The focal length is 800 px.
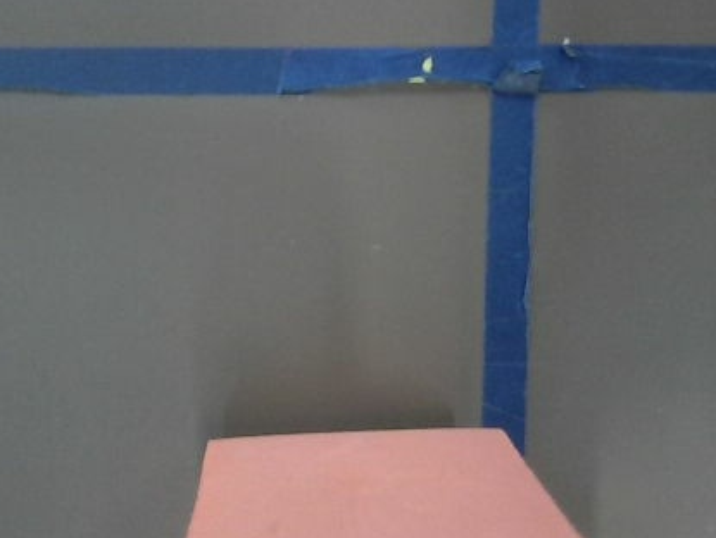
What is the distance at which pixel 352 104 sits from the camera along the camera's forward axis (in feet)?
0.57

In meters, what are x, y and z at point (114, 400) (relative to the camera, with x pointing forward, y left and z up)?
(0.174, 0.054, -0.029)

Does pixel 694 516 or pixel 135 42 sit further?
pixel 694 516

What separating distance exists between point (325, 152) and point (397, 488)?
0.07 metres

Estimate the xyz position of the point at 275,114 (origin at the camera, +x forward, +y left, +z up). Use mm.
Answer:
(172, 18, 33)

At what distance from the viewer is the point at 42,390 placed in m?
0.17

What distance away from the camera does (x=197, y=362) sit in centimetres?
17.5

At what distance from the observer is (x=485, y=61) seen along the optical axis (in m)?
0.17

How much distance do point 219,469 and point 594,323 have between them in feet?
0.29

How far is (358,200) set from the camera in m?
0.18

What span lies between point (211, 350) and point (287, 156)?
0.05m

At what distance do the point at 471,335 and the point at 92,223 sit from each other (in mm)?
87

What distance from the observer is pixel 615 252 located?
0.597ft

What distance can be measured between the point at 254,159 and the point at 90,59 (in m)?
0.04

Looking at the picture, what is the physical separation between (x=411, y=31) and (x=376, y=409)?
83 mm

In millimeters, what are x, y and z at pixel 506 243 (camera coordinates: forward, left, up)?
(179, -33, 5)

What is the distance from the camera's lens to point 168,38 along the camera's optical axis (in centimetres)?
16.9

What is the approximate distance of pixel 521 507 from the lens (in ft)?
0.45

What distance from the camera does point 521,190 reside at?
0.586 ft
